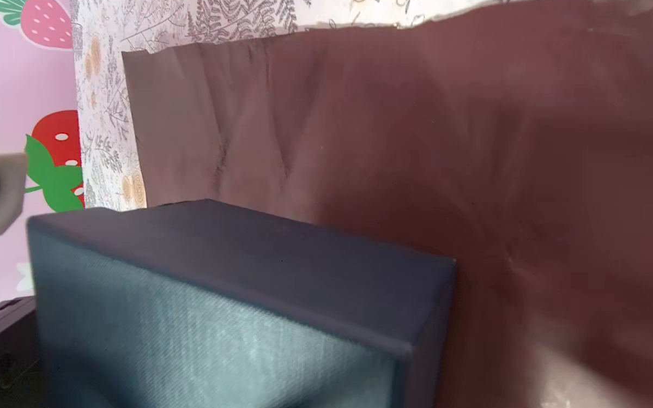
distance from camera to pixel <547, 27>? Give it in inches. 4.3 in.
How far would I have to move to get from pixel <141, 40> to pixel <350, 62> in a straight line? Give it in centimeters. 27.7 cm.
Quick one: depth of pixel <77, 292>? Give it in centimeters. 12.1 cm.
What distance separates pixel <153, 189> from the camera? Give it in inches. 14.8 in.
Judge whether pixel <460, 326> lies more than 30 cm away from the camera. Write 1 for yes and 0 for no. 0
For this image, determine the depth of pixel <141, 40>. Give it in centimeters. 37.4 cm.
